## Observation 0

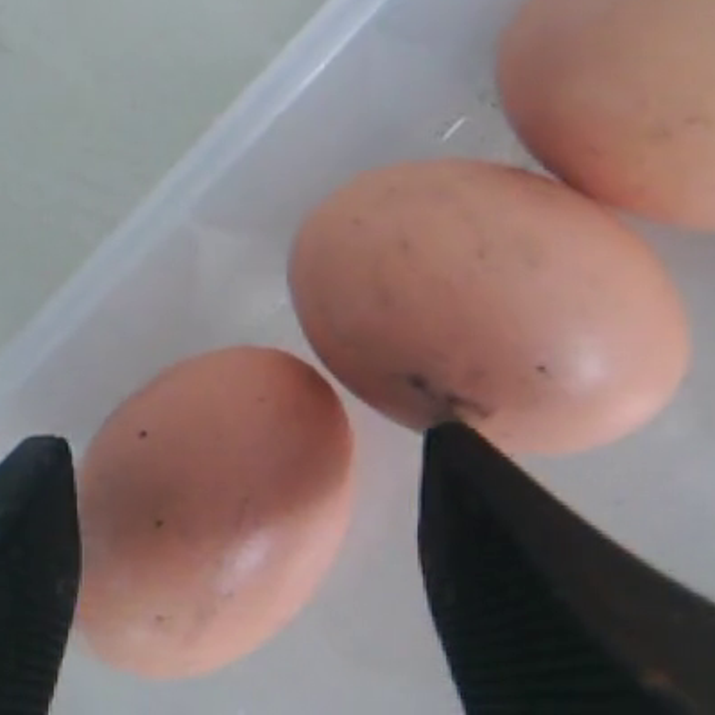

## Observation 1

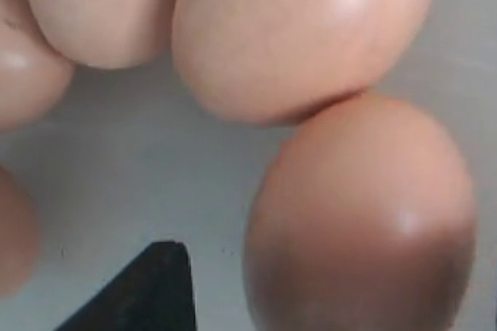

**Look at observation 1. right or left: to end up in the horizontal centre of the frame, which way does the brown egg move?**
left

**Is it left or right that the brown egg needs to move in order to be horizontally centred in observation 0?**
right

